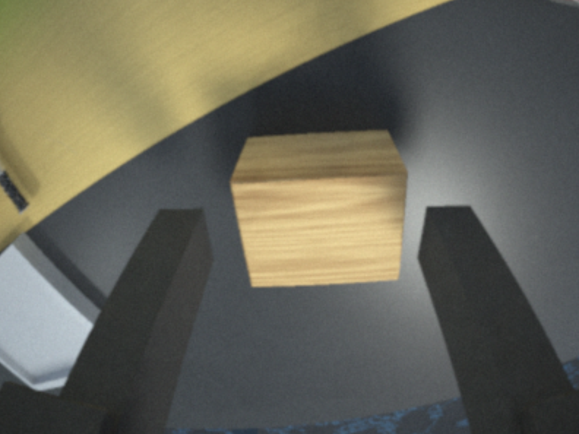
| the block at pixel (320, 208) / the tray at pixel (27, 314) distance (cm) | 20.4 |
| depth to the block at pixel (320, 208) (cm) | 9.9 |
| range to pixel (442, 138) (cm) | 11.8 |
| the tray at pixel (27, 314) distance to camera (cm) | 18.8 |
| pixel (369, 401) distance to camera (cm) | 21.7 |
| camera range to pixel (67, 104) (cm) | 11.7 |
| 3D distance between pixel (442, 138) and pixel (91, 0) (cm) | 12.8 |
